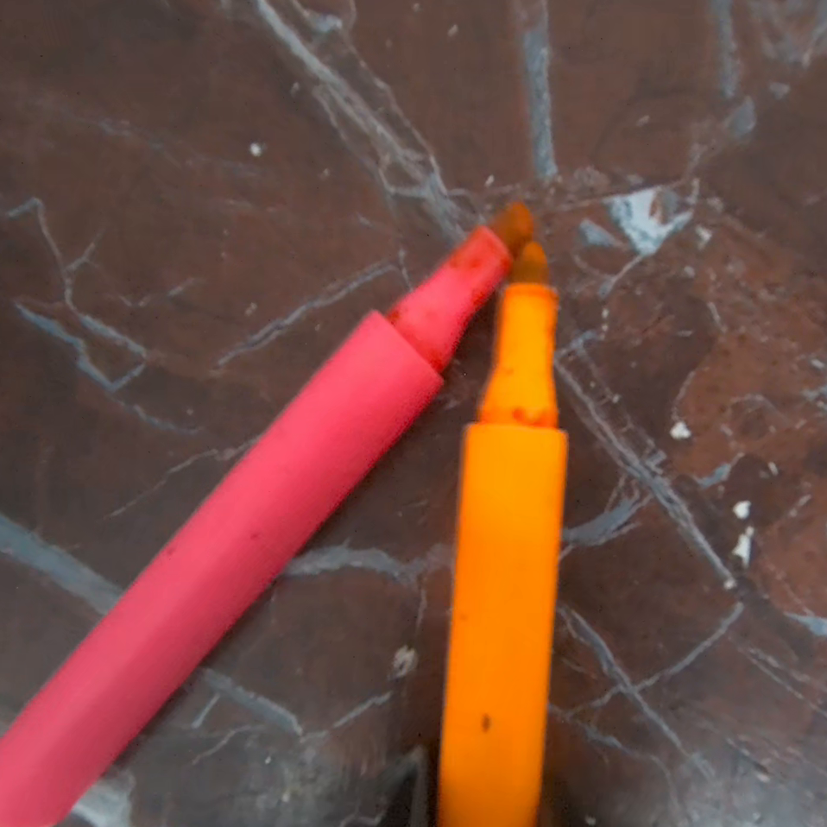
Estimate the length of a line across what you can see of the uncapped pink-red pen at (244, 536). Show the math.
True size ≈ 1.6 cm
Opposite edges: (205, 501), (282, 570)
Apparent size = √((282 − 205)² + (570 − 501)²) = 103 px
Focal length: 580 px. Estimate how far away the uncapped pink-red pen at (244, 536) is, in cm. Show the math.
Distance from the camera = focal length × true size / apparent size = 580 × 1.6 / 103 = 9.0 cm
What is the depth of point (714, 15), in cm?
9.4
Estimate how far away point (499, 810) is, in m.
0.08
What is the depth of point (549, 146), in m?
0.10
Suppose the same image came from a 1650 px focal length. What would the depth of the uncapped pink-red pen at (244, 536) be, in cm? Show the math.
Distance from the camera = focal length × true size / apparent size = 1650 × 1.6 / 103 = 25.6 cm
